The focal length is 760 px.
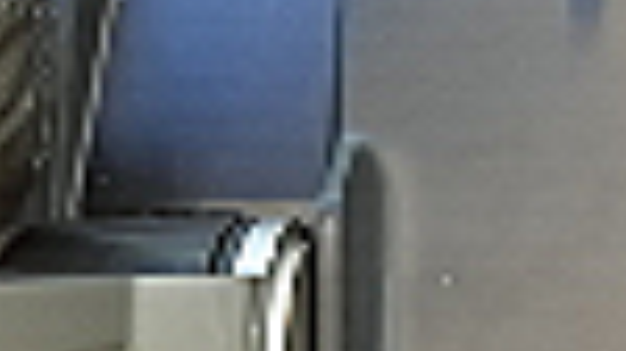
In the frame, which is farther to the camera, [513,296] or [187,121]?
[187,121]

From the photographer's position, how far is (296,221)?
35.8 cm

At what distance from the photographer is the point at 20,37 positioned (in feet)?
1.133

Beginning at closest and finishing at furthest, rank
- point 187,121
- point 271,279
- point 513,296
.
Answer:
point 271,279
point 513,296
point 187,121

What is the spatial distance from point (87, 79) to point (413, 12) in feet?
0.735

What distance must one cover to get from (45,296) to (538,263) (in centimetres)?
24.8

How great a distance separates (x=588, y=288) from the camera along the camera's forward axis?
0.372 meters

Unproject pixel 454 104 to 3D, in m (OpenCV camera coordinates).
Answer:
(0.074, -0.037, 0.405)

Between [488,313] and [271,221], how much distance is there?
0.399ft

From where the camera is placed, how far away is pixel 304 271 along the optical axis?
0.345 m

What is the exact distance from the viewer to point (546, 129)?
0.394 m

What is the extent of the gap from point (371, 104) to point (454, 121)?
45mm

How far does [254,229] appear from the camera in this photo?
1.092ft

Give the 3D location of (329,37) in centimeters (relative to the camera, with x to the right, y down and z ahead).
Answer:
(1.0, -8.6, 47.3)

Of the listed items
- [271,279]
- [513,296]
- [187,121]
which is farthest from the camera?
[187,121]

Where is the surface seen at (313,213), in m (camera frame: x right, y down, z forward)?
(0.000, 0.020, 0.392)

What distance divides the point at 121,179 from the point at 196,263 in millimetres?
181

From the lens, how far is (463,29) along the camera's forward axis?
41.4 cm

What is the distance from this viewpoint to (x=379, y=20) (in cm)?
42.4

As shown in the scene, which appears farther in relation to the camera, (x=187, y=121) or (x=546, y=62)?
(x=187, y=121)

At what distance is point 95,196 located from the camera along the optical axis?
479 mm

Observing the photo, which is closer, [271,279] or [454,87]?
[271,279]

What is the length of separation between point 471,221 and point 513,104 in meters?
0.065
